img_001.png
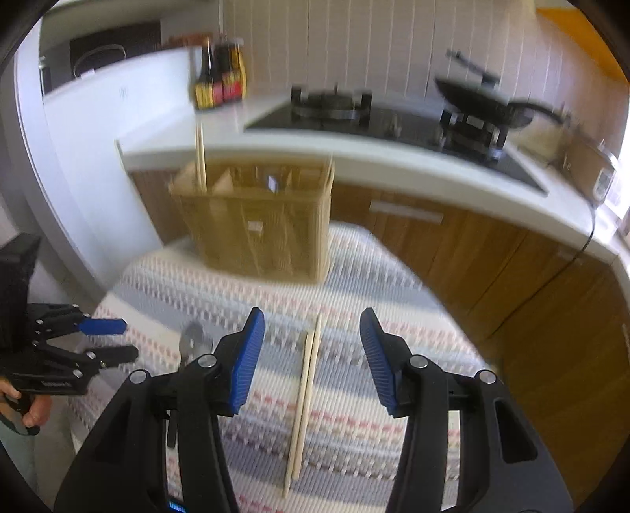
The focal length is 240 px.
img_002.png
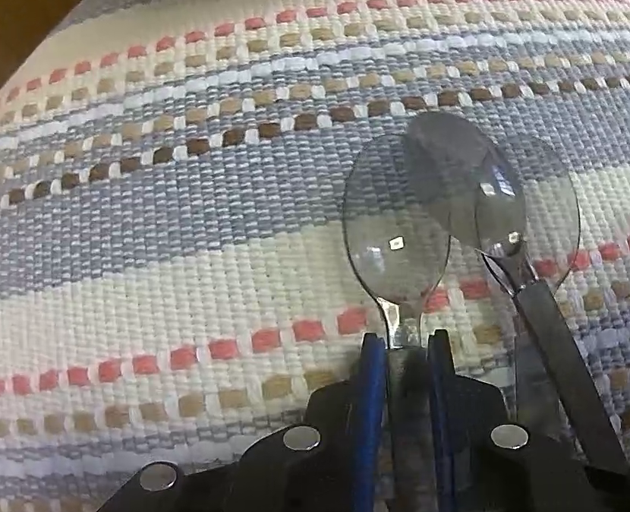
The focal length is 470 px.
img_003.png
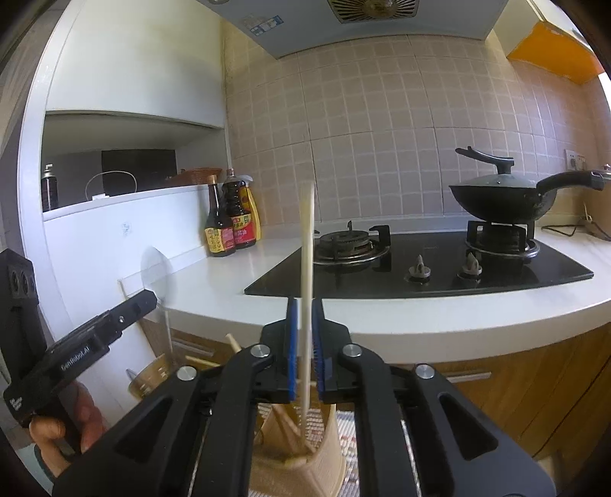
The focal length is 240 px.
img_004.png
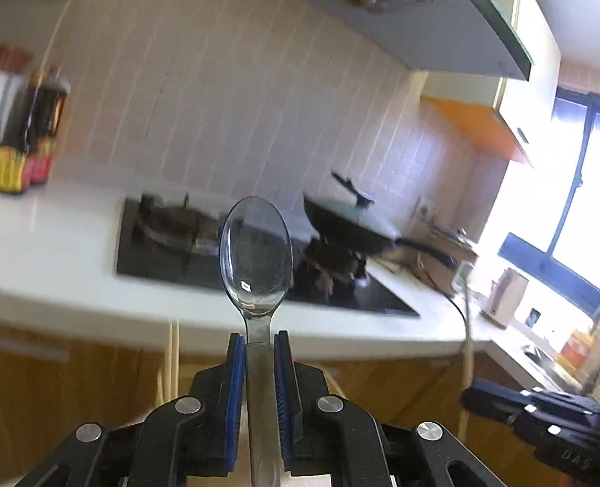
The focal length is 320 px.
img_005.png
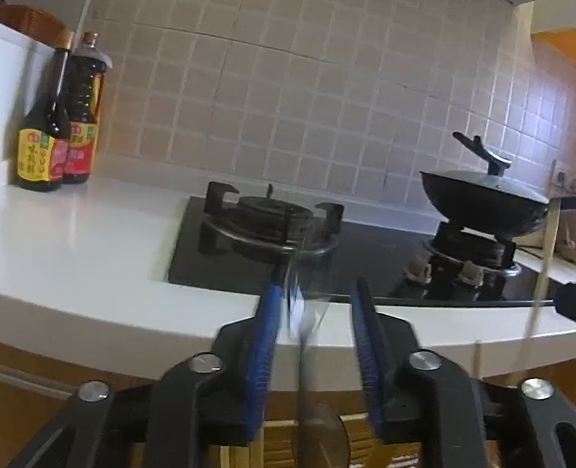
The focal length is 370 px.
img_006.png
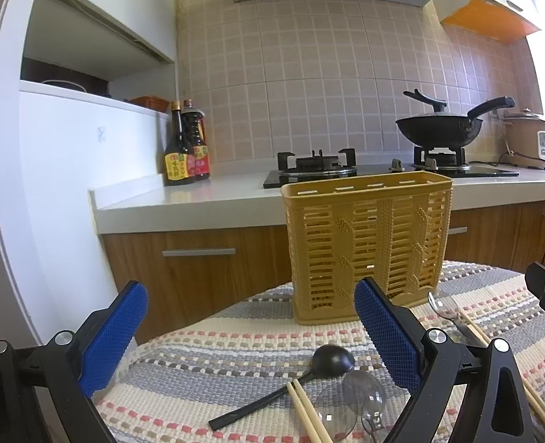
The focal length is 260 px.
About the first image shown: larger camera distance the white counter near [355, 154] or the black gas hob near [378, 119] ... The black gas hob
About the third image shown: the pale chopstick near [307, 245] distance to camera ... 4.9 inches
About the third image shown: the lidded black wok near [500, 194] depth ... 13.1 inches
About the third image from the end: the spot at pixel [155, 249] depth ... 21.2 inches
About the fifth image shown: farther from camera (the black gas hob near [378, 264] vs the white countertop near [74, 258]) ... The black gas hob
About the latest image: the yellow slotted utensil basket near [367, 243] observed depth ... 9.7 inches
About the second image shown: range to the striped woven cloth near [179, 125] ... 6.3 inches
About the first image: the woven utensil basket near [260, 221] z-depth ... 9.7 inches
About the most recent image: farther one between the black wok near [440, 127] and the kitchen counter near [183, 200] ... The black wok
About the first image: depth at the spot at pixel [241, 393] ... 2.9 inches
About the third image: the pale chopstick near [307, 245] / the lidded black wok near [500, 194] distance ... 17.8 inches
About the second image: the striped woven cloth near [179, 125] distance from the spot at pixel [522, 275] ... 5.0 inches
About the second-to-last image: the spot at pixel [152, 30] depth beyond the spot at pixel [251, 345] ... 24.3 inches
